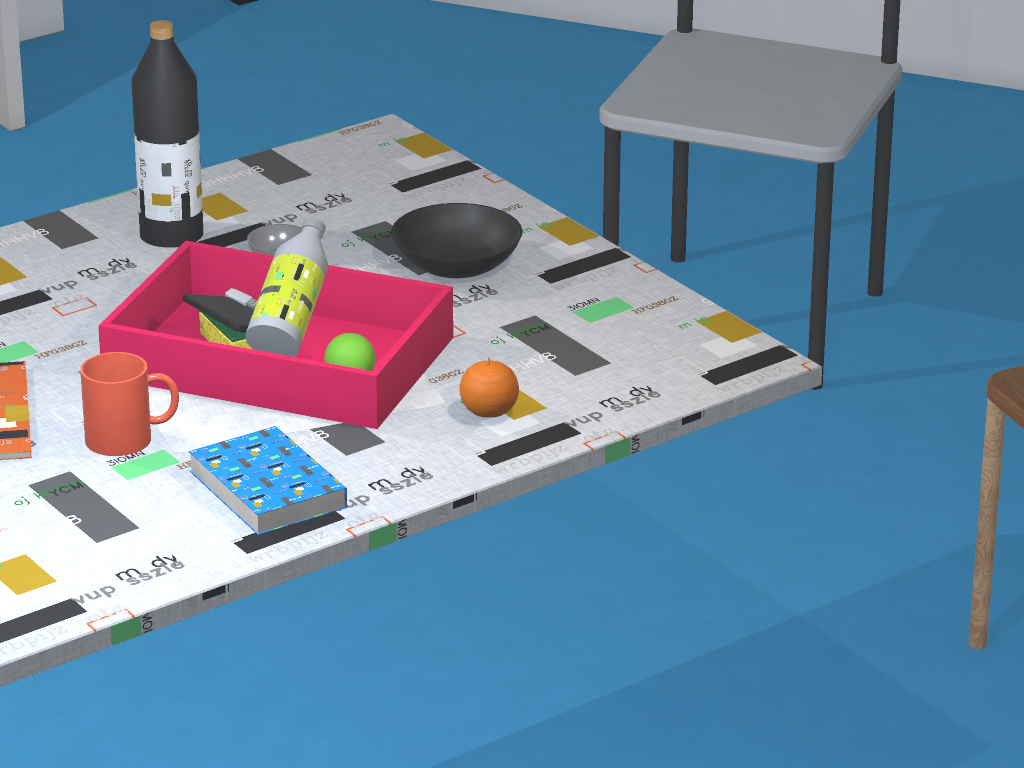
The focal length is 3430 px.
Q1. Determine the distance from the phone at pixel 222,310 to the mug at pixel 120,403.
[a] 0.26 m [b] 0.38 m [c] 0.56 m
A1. a

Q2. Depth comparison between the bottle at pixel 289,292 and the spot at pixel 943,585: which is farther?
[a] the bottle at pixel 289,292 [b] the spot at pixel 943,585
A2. b

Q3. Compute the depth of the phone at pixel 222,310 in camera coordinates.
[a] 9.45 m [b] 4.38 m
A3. b

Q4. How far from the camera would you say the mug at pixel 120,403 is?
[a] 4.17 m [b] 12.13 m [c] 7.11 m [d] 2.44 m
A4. a

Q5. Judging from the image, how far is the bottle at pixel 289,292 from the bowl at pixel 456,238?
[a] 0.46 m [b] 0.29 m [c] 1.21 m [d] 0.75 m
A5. a

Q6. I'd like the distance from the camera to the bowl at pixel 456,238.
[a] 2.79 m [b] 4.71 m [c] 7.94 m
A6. b

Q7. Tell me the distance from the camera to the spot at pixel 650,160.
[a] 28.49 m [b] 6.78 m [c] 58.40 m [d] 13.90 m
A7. b

